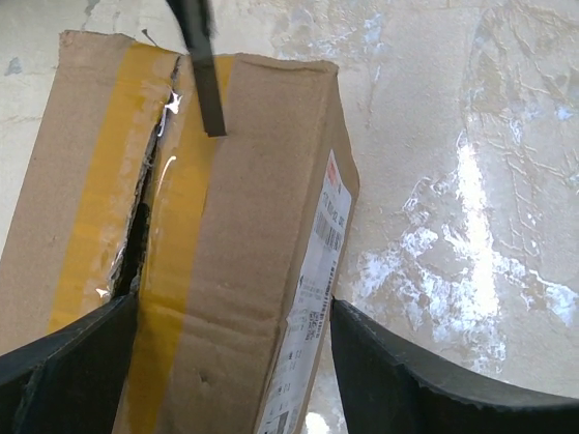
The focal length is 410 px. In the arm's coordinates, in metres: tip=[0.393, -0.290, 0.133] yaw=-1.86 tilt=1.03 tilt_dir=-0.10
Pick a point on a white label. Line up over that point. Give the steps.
White label: pixel (326, 225)
Spot straight below the gripper: (231, 308)
Error right in the picture ≈ 0.033 m
Error up in the picture ≈ 0.034 m
Picture right, in the arm's axes = (cos(yaw), sin(yaw)) = (cos(-1.86), sin(-1.86)) = (-0.285, -0.958)
Picture up, in the arm's axes = (-sin(yaw), cos(yaw)) = (0.958, -0.285)
Move = error right * picture right + error up * picture up = 0.033 * (-0.285, -0.958) + 0.034 * (0.958, -0.285) = (0.023, -0.041) m
Target = tip + move = (0.393, -0.290) + (0.023, -0.041) = (0.416, -0.331) m
Length of the move = sqrt(0.023^2 + (-0.041)^2) = 0.047 m
Already lined up (within 0.02 m)? 0.047 >= 0.02, so no
